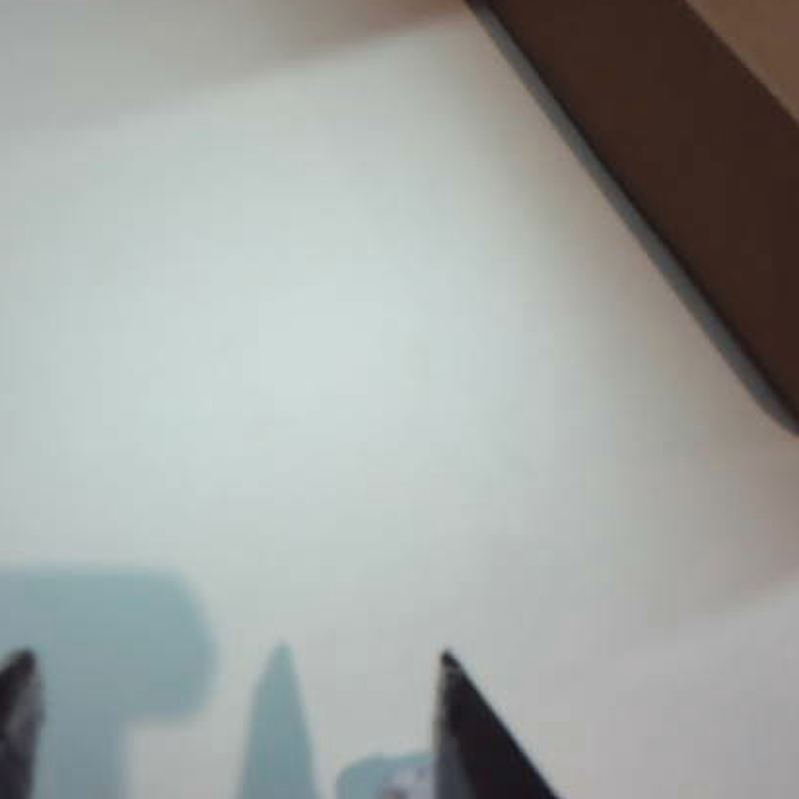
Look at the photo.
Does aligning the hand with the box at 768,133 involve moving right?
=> Yes
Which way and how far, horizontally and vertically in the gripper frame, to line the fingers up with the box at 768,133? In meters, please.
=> 0.106 to the right / 0.024 up
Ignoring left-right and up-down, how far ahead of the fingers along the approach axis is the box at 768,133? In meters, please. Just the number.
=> 0.128
